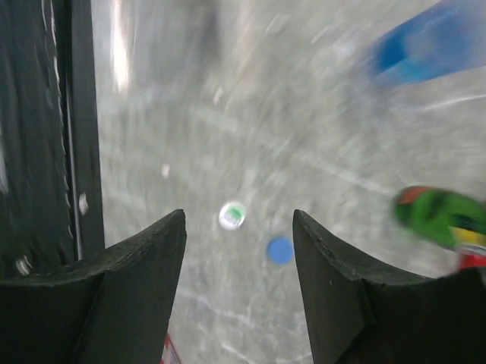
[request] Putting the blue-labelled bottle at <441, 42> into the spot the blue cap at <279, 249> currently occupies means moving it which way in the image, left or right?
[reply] Left
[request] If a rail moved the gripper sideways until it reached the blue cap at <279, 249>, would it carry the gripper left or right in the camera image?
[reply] Right
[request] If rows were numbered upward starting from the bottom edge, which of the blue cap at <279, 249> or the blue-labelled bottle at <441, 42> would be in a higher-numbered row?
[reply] The blue-labelled bottle
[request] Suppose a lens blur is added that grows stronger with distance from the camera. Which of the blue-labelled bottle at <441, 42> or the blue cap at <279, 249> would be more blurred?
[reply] The blue cap
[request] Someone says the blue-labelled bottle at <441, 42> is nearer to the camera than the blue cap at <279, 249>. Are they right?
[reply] Yes
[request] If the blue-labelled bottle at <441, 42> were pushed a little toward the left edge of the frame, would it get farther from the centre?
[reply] No
